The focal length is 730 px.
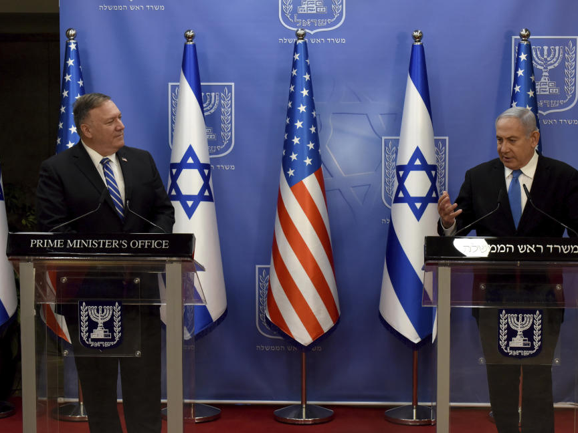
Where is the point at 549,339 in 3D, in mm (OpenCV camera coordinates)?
(889, 421, 2502)

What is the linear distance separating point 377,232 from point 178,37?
1741 mm

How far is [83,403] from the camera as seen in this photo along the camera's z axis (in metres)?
2.62

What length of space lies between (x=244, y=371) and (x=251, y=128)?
1532 mm

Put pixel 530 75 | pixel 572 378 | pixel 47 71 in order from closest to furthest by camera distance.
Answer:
pixel 572 378
pixel 530 75
pixel 47 71

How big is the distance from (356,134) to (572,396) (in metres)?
2.37

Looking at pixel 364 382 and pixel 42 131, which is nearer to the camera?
pixel 364 382

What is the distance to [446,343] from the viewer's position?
2.54 metres

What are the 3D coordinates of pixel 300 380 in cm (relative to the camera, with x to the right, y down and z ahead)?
(7, 103, 456)

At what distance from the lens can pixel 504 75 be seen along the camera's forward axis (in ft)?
14.6

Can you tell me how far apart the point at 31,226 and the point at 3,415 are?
128cm

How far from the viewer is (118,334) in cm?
256

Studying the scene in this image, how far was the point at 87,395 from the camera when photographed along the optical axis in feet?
8.58

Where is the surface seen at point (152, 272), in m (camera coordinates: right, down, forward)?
(-0.48, 0.20, 2.56)

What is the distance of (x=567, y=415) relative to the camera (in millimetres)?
2523

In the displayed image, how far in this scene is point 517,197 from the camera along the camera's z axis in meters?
3.31

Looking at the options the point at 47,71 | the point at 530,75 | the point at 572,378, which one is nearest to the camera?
the point at 572,378

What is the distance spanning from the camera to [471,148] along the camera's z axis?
449cm

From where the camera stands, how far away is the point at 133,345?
2.57 metres

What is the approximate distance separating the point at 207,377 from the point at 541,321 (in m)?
2.60

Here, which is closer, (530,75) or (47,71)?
(530,75)

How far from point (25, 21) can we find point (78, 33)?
2.17 meters
